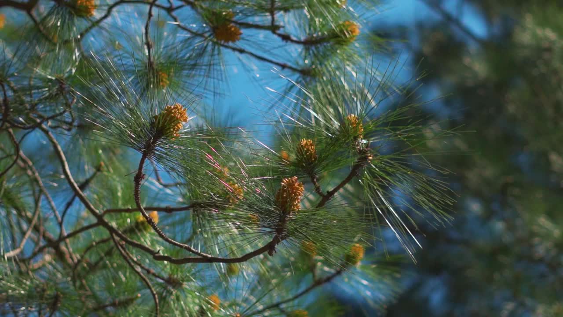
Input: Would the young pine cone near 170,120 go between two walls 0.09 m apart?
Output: Yes.
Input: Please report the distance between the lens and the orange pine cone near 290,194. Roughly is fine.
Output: 1.2 m.
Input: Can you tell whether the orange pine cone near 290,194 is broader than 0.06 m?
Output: No.
